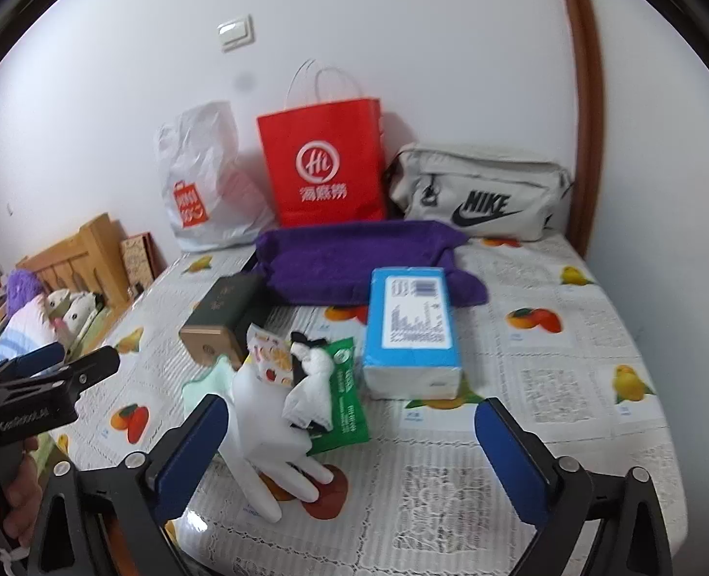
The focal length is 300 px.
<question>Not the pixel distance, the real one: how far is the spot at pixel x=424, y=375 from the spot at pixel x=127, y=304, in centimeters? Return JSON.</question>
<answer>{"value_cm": 108}</answer>
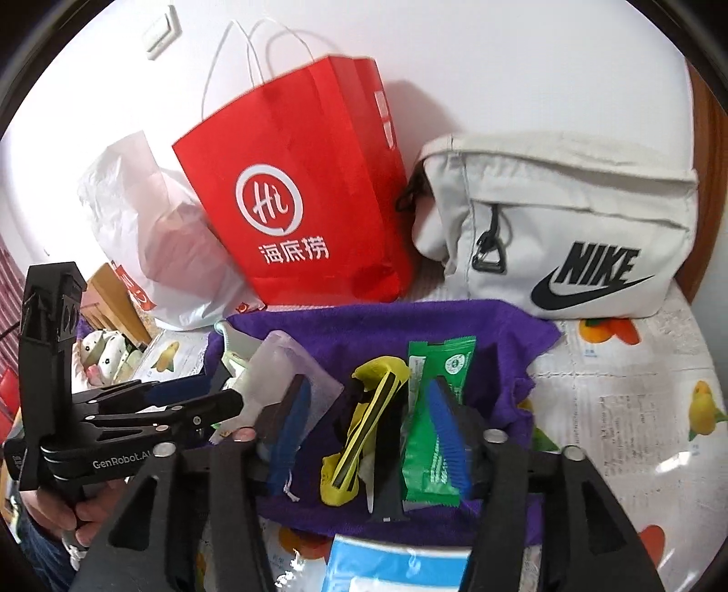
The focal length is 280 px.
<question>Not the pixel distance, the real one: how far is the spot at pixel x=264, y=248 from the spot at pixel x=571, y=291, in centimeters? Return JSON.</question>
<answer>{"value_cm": 33}</answer>
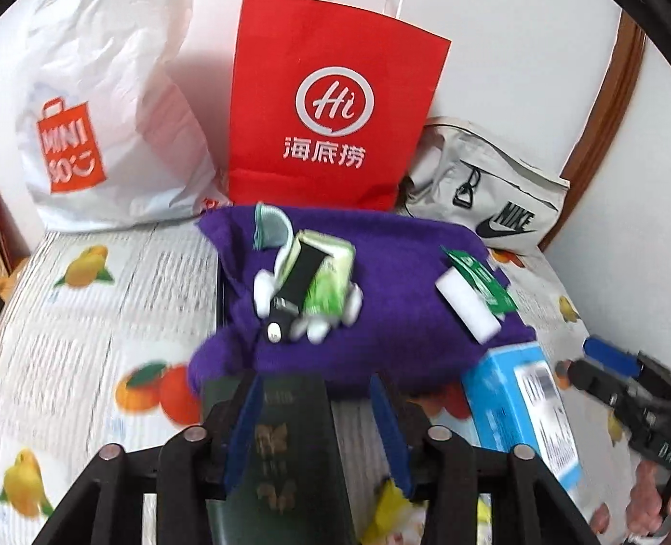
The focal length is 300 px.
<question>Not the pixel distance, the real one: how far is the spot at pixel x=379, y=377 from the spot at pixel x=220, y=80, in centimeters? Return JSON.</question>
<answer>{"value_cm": 42}</answer>
